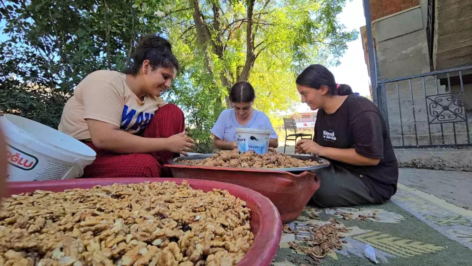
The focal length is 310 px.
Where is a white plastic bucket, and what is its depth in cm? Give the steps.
Pixel: (253, 140)
Endpoints: (236, 138), (268, 141)
Apparent size = sqrt((268 - 236)^2 + (141 - 138)^2) = 32 px
Physical size: about 15.6 cm
Distance = focal length * physical size / apparent size = 310 * 15.6 / 32 = 151.1 cm
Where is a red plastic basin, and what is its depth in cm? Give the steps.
Pixel: (261, 183)
Endpoints: (165, 165), (312, 194)
Apparent size = sqrt((312 - 165)^2 + (194 - 165)^2) = 150 px
Physical size: about 56.5 cm
Distance = focal length * physical size / apparent size = 310 * 56.5 / 150 = 116.8 cm
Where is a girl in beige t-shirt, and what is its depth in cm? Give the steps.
Pixel: (129, 116)
Endpoints: (105, 177), (159, 38)
Apparent size = sqrt((159 - 105)^2 + (177 - 38)^2) = 149 px
Physical size: about 73.2 cm
Distance = focal length * physical size / apparent size = 310 * 73.2 / 149 = 152.3 cm
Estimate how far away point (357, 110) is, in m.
1.561
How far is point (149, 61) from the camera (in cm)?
158.6
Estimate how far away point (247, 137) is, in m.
1.517
